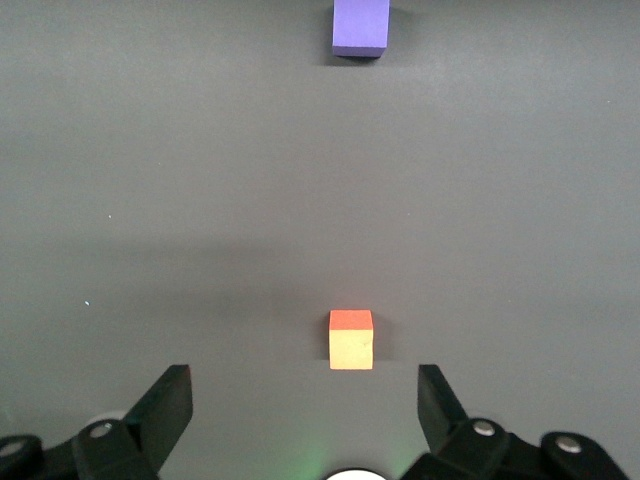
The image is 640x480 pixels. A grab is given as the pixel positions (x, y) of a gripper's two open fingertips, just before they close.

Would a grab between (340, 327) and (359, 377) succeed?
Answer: No

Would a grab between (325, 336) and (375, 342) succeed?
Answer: Yes

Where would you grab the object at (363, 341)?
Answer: [[323, 337], [377, 338]]

